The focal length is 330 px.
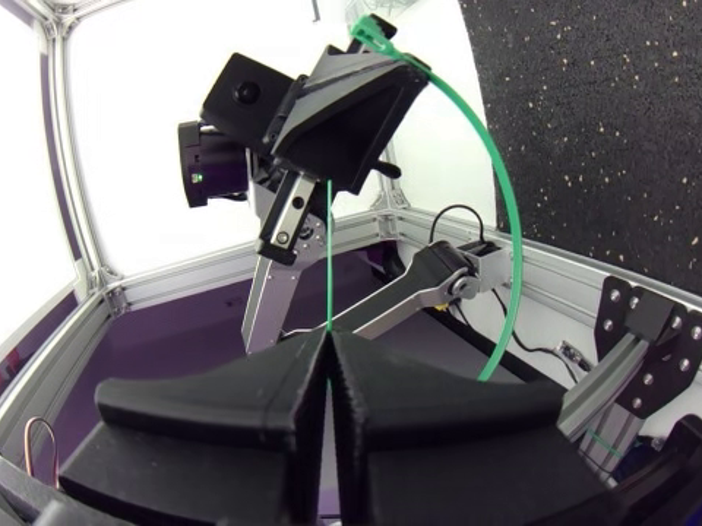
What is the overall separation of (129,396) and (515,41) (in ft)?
1.61

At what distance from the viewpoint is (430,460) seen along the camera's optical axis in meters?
0.04

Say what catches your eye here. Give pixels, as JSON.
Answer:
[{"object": "tie arcs", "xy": [511, 219]}]

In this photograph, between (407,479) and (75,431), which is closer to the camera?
(407,479)

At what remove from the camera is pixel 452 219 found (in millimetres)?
610

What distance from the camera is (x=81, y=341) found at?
464mm

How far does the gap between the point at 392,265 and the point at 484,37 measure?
660 millimetres

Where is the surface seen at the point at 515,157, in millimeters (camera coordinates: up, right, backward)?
(148, 238, -418)

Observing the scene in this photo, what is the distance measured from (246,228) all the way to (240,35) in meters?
0.47

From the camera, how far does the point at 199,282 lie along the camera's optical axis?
0.70 m

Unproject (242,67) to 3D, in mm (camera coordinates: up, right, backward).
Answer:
(115, -63, -165)

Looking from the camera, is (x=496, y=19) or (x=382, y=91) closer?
(x=382, y=91)

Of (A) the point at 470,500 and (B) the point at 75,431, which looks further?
(B) the point at 75,431

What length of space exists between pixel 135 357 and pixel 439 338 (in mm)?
2099

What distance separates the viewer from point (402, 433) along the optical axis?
3.8 cm

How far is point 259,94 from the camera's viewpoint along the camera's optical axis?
172 mm

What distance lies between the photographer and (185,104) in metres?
0.62

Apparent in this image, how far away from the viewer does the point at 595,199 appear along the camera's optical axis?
311 millimetres
